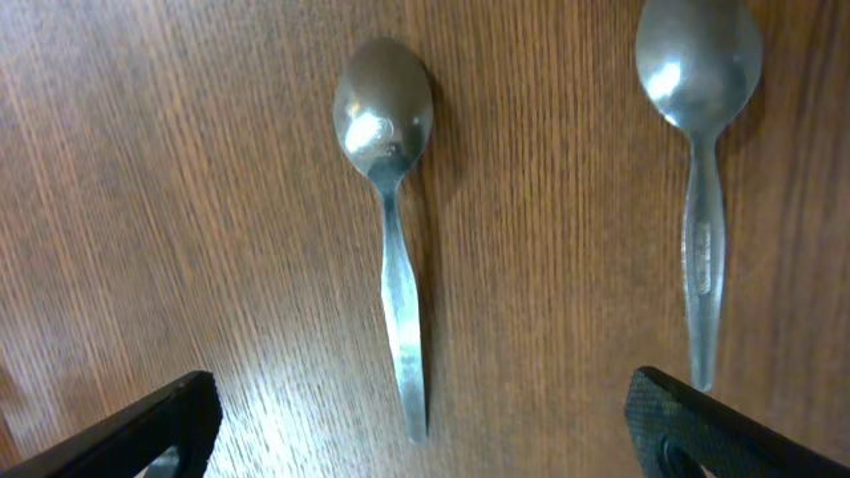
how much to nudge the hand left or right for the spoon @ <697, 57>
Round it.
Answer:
7 centimetres to the right
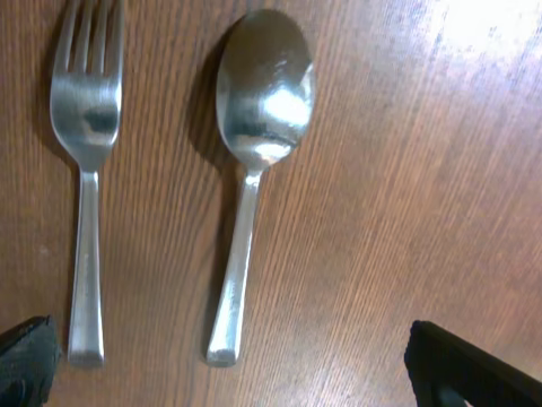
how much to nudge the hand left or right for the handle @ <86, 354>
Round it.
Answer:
8 centimetres to the left
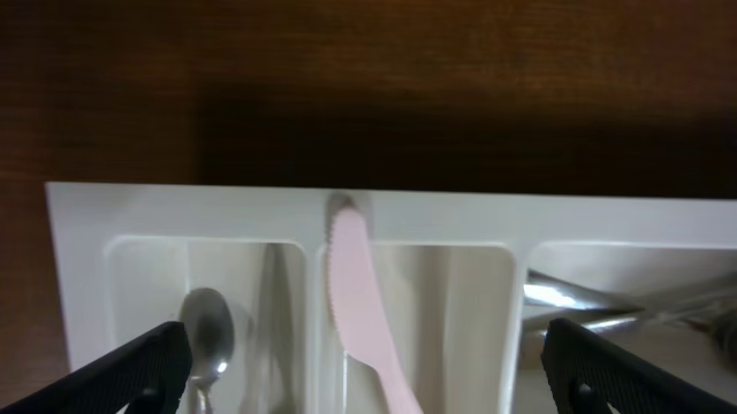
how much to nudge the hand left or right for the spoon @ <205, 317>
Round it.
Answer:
8 centimetres to the left
